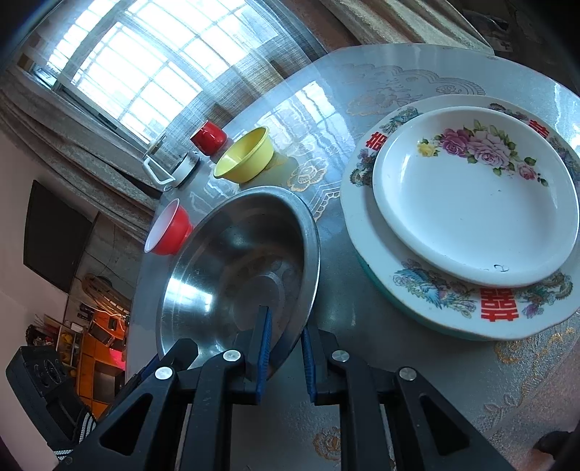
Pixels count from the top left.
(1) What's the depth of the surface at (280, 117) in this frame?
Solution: About 426 mm
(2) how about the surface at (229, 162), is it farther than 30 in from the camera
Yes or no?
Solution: No
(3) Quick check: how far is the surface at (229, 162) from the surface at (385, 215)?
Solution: About 326 mm
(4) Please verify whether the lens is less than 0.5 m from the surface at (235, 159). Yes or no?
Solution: Yes
